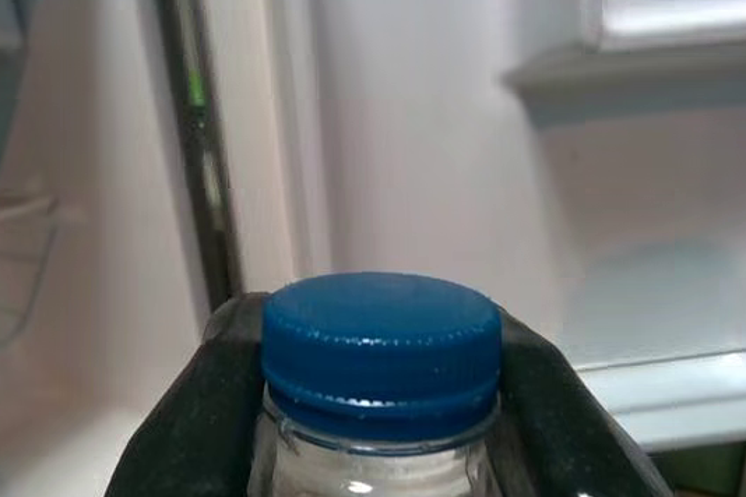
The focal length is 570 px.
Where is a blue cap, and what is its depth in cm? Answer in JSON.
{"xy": [377, 356], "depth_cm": 6.1}
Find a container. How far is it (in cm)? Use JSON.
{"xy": [375, 486], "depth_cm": 6.6}
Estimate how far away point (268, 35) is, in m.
0.29
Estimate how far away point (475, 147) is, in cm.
31.4
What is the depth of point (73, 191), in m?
0.39
